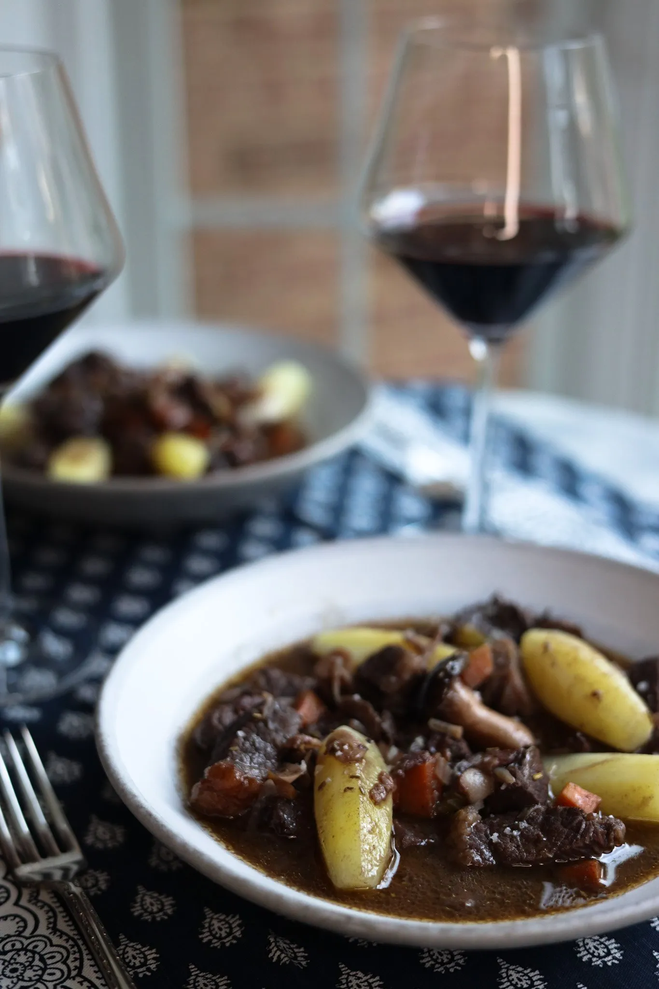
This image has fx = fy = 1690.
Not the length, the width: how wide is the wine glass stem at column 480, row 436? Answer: 0.3 in.
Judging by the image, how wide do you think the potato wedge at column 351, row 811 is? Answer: 0.9 in.
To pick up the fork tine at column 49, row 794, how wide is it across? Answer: 0.2 in.
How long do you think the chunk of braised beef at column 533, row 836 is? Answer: 2.1 in.
